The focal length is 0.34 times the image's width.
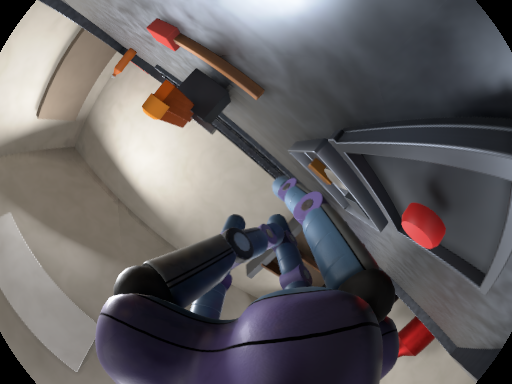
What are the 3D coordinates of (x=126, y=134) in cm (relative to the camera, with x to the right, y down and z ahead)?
(-218.3, -96.9, 229.1)

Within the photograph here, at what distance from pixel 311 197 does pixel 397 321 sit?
121.10 inches

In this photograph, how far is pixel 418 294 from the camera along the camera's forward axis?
0.523 metres

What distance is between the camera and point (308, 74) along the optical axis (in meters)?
0.131

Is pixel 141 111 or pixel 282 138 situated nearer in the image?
pixel 282 138

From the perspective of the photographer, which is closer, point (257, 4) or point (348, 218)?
point (257, 4)

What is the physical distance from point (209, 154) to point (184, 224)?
1.232 metres

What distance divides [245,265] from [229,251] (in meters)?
3.218

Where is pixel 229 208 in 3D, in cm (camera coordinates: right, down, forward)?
(-41.7, 26.0, 273.6)

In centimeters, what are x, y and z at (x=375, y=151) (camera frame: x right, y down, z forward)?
(9.2, -3.1, 11.1)

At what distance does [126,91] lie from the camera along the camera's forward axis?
2.101 m

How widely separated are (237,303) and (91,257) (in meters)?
2.467

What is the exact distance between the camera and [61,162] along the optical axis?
5.460 feet

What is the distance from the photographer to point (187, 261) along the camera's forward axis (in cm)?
6.2

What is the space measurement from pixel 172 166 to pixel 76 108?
214.9 centimetres

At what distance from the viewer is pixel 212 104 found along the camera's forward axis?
0.395 m

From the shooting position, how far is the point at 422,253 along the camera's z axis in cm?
21.3

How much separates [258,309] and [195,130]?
2715 mm

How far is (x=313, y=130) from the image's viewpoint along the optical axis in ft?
0.799

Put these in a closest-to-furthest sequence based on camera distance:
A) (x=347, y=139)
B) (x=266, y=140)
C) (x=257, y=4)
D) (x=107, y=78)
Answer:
(x=257, y=4), (x=347, y=139), (x=266, y=140), (x=107, y=78)

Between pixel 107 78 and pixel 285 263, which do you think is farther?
pixel 107 78

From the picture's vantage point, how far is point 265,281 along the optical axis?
3.150 meters

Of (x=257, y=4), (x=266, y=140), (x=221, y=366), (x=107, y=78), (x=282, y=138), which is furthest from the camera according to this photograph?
(x=107, y=78)
